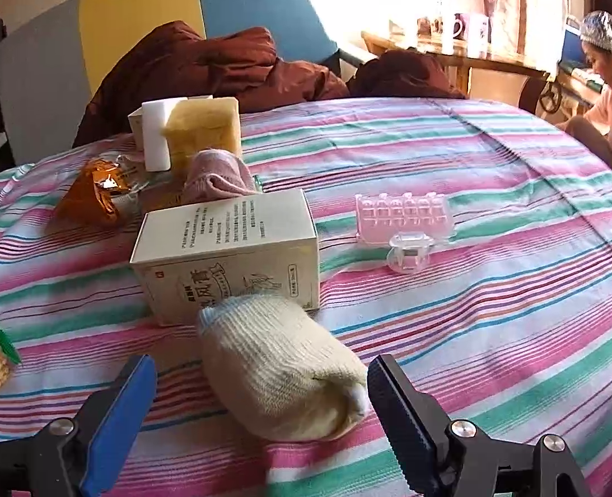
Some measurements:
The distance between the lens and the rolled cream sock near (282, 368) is 12.4 centimetres.
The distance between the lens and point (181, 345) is 17.6 centimetres.
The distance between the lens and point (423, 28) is 104.6 centimetres.
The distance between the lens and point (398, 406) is 8.7 centimetres.
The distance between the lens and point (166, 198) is 27.1 centimetres.
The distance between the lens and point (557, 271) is 21.2 centimetres.
